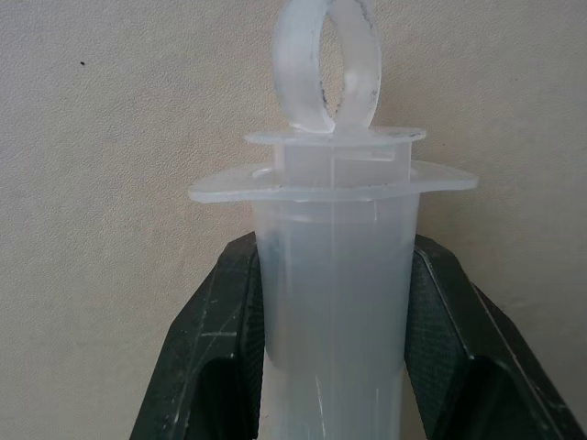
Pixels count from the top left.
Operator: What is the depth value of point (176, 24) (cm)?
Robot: 10.0 cm
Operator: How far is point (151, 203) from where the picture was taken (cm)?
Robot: 10.9 cm
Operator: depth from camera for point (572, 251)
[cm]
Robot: 10.6 cm
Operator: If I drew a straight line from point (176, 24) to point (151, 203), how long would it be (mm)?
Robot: 52 mm
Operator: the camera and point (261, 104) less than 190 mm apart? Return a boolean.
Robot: true
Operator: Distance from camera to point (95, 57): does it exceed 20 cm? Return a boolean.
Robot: false
